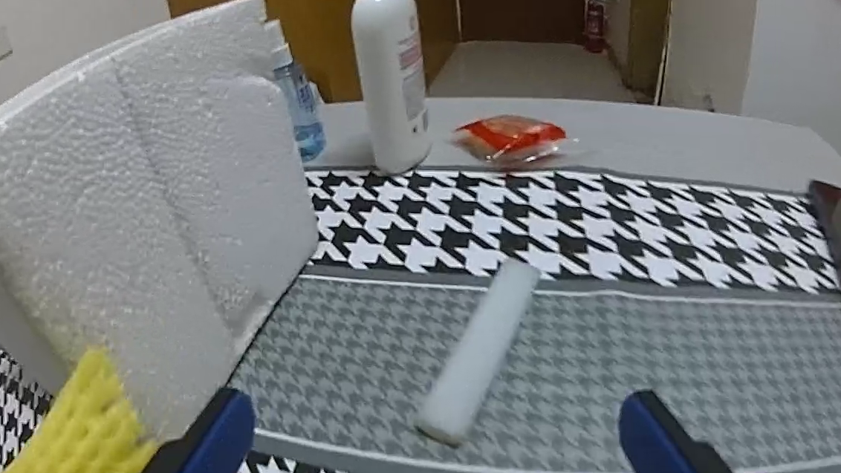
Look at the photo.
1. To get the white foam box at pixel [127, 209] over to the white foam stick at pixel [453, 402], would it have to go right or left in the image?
Right.
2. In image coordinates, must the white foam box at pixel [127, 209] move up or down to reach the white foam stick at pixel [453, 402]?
Down.
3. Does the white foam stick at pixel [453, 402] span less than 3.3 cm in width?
Yes.
